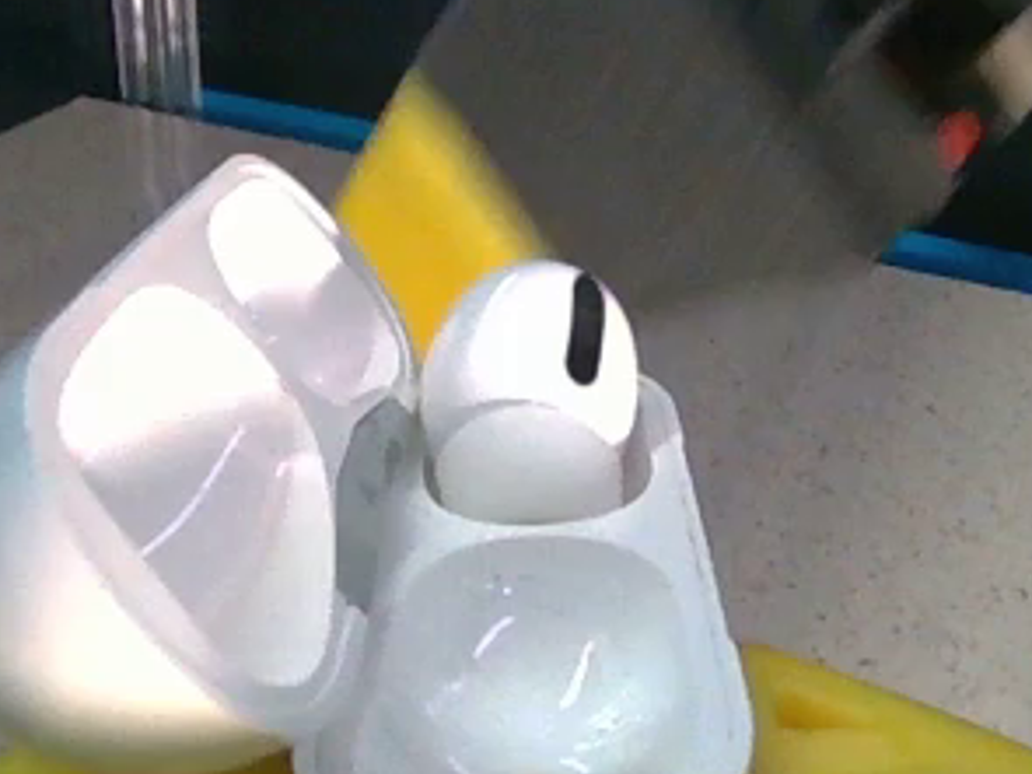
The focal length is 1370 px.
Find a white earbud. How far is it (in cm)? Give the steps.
Position in the image: (529, 397)
Edges: (421, 394), (638, 394)
Span in the image = 638 − 421 = 217 px
Actual span ≈ 1.4 cm
Depth = focal length × actual span ÷ span in the image = 1370 × 1.4 ÷ 217 = 8.8 cm
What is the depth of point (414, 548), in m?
0.08
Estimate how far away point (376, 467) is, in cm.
8.5
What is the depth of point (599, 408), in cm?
8.9
